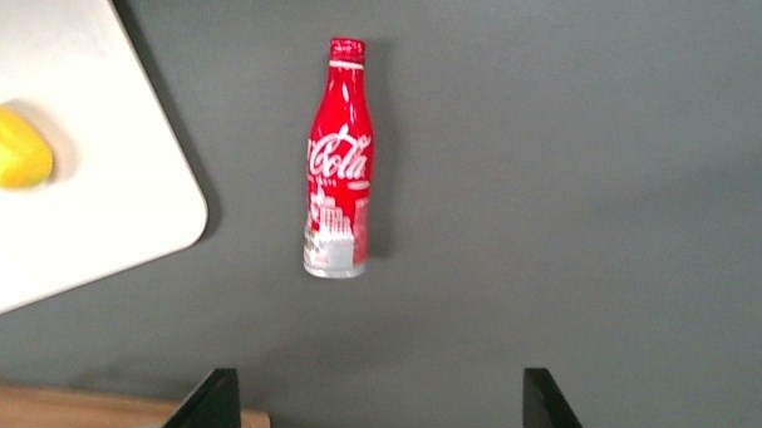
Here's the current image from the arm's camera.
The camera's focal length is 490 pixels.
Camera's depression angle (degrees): 75
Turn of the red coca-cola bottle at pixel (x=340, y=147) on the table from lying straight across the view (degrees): 86
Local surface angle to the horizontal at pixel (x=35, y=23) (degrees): 0
